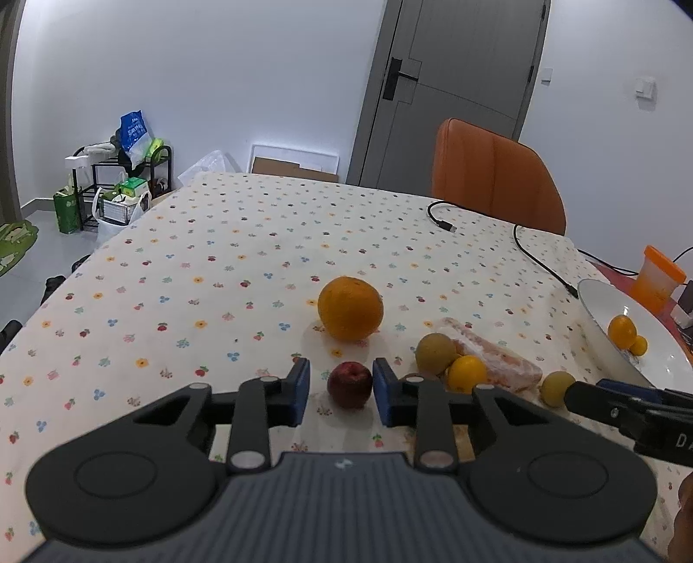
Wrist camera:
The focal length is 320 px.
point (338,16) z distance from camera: 115.7 cm
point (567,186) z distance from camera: 112.1 cm
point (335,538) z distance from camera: 3.9 cm
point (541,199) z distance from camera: 69.3 cm
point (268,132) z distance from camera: 149.9 cm
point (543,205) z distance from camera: 69.6 cm
